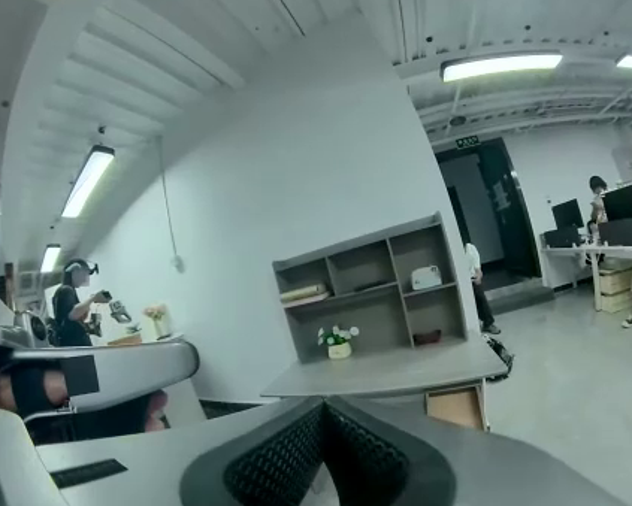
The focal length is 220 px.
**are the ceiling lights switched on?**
yes, they're on

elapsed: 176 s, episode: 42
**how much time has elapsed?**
176 s

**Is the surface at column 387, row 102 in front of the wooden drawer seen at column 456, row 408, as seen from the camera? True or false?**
False

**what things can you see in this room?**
a desk with shelves, flowers, books, monitors, ceiling lights, a doorway, a few people and a gripper

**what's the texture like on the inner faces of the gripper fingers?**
they're black with a bumpy, grid-like texture.

